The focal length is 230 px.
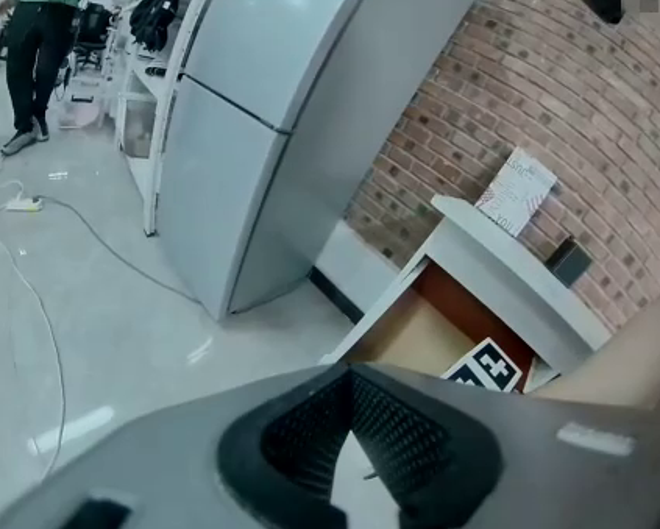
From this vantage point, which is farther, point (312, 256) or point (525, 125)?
point (312, 256)

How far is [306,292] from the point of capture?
3.736ft

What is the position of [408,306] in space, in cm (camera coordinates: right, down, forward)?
(16.4, 9.1, 48.4)

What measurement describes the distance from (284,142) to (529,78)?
87.8 centimetres

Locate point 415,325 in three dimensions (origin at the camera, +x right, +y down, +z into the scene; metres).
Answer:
(0.175, 0.127, 0.464)

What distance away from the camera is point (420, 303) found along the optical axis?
492 millimetres

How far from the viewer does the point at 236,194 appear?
0.53 meters

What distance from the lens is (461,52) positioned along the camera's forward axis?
0.62 metres

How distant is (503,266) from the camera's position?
31.2cm

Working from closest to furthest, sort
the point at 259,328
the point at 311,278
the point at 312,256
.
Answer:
the point at 259,328
the point at 312,256
the point at 311,278

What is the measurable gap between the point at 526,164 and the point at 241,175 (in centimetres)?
85.9

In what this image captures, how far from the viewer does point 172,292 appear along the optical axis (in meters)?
0.82

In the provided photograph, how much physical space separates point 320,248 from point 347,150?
1.744 feet

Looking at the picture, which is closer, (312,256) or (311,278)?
(312,256)

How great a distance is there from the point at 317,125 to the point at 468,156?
0.59 metres

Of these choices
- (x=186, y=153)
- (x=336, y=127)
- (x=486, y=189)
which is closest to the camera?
(x=336, y=127)

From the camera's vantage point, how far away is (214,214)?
1.984ft

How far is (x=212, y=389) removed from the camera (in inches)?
26.10

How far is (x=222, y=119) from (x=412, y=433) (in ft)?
2.15

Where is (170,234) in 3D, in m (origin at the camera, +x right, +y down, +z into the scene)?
(-0.614, -0.108, 0.820)

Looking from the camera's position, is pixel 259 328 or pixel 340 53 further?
pixel 259 328

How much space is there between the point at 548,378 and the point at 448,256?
27.9cm

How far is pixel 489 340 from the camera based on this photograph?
25.4cm
